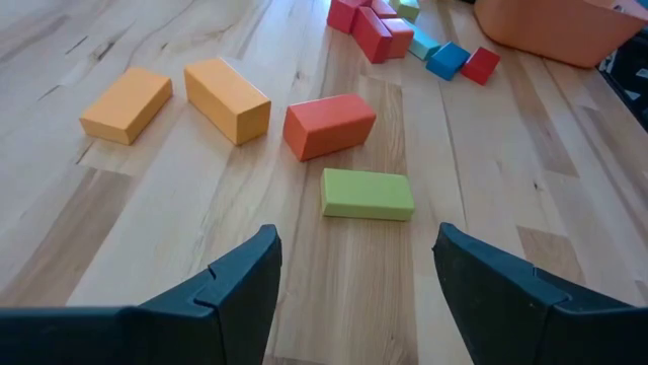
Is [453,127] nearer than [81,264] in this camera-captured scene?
No

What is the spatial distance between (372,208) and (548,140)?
0.240 m

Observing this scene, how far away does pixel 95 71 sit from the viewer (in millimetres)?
245

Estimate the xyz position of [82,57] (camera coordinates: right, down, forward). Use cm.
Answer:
(-19.0, -10.0, 25.2)

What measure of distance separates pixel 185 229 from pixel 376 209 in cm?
11.5

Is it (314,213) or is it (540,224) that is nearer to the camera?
(314,213)

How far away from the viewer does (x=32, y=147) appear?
7.68 inches

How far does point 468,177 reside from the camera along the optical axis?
0.882ft

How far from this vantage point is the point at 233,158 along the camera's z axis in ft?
0.739

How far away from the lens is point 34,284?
0.501 ft

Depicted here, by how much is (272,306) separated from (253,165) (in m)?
0.146

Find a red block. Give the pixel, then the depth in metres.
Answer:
(329,126), 0.225 metres

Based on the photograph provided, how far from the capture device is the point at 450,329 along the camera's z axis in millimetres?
186

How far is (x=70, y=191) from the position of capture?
18.4 cm

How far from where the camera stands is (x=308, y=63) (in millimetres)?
317

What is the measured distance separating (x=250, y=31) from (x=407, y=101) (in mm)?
172

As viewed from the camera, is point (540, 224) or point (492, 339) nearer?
point (492, 339)

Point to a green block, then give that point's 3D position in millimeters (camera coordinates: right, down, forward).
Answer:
(367,195), at (26, 6, 213)

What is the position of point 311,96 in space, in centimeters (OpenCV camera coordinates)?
(-1.4, -7.7, 28.7)
